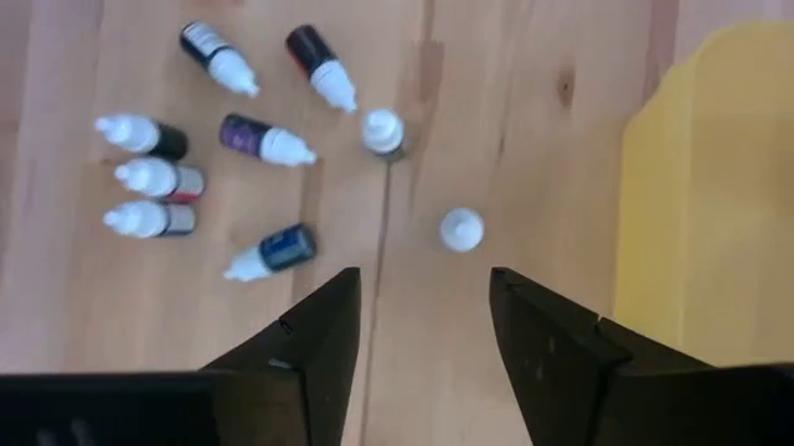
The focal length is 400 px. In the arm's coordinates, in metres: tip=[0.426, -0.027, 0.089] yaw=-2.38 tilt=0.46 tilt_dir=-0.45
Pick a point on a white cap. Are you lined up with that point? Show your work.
White cap: at (462, 229)
Where the gripper would land: (447, 271)
Error right in the image ≈ 0.008 m
Error up in the image ≈ 0.019 m
Image right, in the arm's axes = (cos(yaw), sin(yaw)) = (cos(-2.38), sin(-2.38)) = (-0.724, -0.690)
Image up, in the arm's axes = (-sin(yaw), cos(yaw)) = (0.690, -0.724)
Move = error right × image right + error up × image up = 0.008 × (-0.724, -0.690) + 0.019 × (0.690, -0.724) = (0.007, -0.019) m
Target = tip + move = (0.426, -0.027) + (0.007, -0.019) = (0.433, -0.046) m
Length of the move = √(0.007² + (-0.019)²) = 0.02025 m
Lined up (within 0.02 m)? 0.02025 ≥ 0.02, so no
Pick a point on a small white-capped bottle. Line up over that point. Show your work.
Small white-capped bottle: at (252, 136)
Where the gripper would land: (447, 271)
Error right in the image ≈ -0.093 m
Error up in the image ≈ 0.064 m
Image right, in the arm's axes = (cos(yaw), sin(yaw)) = (cos(-2.38), sin(-2.38)) = (-0.724, -0.690)
Image up, in the arm's axes = (-sin(yaw), cos(yaw)) = (0.690, -0.724)
Move = error right × image right + error up × image up = -0.093 × (-0.724, -0.690) + 0.064 × (0.690, -0.724) = (0.111, 0.018) m
Target = tip + move = (0.426, -0.027) + (0.111, 0.018) = (0.537, -0.009) m
Length of the move = √(0.111² + 0.018²) = 0.112 m
Lined up before moving (within 0.02 m)? 0.112 ≥ 0.02, so no
